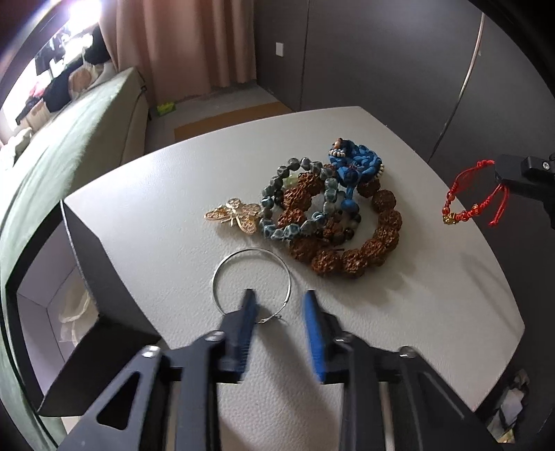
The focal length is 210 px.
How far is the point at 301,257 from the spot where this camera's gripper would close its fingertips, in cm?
2.9

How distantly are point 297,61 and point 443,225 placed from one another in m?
1.071

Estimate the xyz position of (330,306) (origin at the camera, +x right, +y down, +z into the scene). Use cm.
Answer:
(3.1, 3.9, 12.3)

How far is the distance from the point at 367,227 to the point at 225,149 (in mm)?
150

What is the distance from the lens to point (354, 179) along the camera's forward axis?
13.2cm

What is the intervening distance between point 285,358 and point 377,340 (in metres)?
0.056

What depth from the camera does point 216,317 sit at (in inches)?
4.66

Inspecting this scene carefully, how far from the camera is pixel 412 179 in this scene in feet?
0.579

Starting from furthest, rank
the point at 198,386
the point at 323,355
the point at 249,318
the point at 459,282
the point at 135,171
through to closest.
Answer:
the point at 135,171 → the point at 459,282 → the point at 249,318 → the point at 323,355 → the point at 198,386

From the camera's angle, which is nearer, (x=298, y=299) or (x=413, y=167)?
(x=298, y=299)

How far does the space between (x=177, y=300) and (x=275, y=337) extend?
2.61 inches

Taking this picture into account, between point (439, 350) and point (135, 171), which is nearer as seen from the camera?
point (439, 350)

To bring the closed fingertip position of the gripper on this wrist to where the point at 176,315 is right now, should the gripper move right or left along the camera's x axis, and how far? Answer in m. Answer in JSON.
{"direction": "left", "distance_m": 0.065}

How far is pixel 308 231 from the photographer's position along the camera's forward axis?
0.403ft

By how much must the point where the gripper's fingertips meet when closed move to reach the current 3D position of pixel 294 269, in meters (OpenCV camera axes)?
(0.010, -0.017, 0.004)

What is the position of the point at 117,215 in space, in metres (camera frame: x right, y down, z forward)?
(-0.151, -0.024, 0.156)

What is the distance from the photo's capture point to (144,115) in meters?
0.851

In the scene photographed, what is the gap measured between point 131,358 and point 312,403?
108 mm

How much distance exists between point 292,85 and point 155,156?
1056mm

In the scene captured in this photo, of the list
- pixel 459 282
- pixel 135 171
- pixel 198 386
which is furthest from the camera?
pixel 135 171

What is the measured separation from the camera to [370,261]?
0.125 metres

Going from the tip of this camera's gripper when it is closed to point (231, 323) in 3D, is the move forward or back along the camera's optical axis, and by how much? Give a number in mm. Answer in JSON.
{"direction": "back", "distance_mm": 43}

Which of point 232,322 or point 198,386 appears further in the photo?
point 232,322

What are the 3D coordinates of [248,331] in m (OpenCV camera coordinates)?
(-0.013, 0.040, 0.087)

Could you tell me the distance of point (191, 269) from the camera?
13.3 centimetres

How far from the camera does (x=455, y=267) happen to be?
13.1cm

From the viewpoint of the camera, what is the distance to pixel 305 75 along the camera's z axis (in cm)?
78.3
